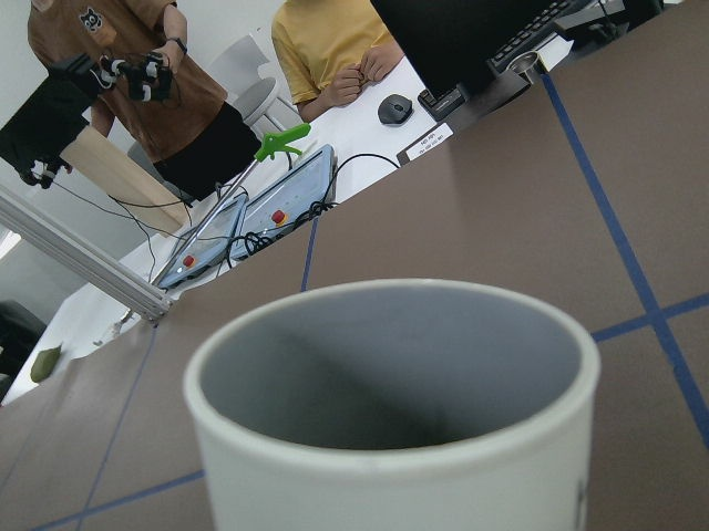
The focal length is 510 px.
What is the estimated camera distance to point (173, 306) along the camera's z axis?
100.2cm

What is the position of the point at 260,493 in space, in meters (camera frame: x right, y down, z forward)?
(-0.017, 0.040, 0.089)

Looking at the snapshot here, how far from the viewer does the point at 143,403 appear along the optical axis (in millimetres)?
839

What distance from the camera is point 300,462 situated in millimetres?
84

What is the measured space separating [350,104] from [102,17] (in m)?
0.954

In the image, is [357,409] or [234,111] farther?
[234,111]

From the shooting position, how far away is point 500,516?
0.085 meters

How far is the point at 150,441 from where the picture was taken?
74.7cm

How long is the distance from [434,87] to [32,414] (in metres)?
1.123

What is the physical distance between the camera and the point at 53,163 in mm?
1558

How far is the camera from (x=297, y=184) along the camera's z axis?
119.0 cm

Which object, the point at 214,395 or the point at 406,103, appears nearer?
the point at 214,395

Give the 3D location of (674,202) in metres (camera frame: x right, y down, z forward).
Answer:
(0.269, -0.052, 0.433)

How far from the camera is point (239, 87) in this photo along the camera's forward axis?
96.48 inches

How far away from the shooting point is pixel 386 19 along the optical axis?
0.677m

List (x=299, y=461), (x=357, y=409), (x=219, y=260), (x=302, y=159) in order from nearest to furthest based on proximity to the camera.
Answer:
(x=299, y=461), (x=357, y=409), (x=219, y=260), (x=302, y=159)

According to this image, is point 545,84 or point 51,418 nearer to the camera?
point 545,84

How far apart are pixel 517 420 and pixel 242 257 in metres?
1.090

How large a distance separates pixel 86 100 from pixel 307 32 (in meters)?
0.636

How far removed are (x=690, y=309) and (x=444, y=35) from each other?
0.499 metres

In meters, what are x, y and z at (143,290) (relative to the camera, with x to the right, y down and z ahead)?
(-0.401, 0.050, 0.967)

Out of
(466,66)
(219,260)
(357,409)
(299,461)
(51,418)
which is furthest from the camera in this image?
(219,260)

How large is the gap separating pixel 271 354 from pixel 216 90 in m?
1.945
